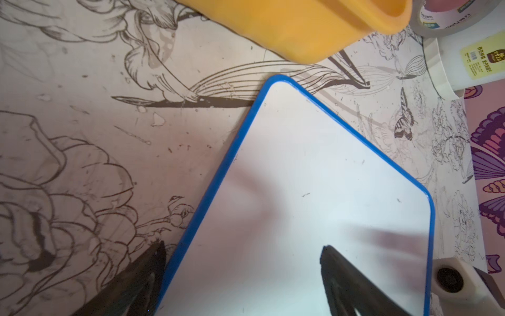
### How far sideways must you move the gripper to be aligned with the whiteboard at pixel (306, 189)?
Roughly 0.051 m to the right for the whiteboard at pixel (306, 189).

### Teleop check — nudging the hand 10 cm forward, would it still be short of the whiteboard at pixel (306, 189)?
Nope.

